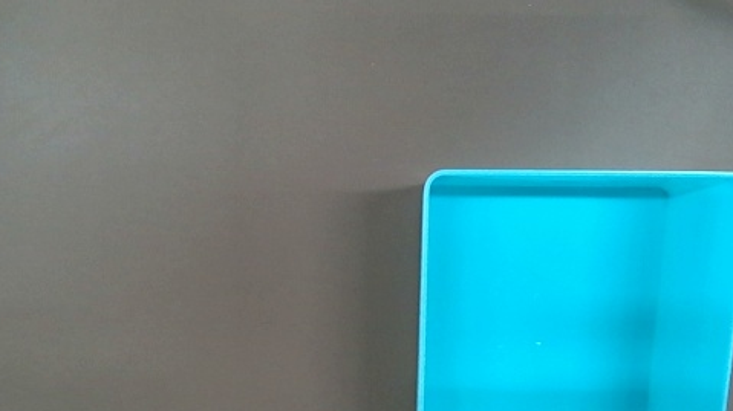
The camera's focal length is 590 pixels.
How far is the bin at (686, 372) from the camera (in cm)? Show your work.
Real size ~ 25.7 cm
Opposite edges: (419, 363), (731, 373)
Size in the image = sqrt((731 - 419)**2 + (373 - 363)**2) = 312 px
Depth = focal length * real size / size in the image = 590 * 25.7 / 312 = 48.6 cm
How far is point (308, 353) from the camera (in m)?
0.563
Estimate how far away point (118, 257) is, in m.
0.550
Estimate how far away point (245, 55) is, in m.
0.517
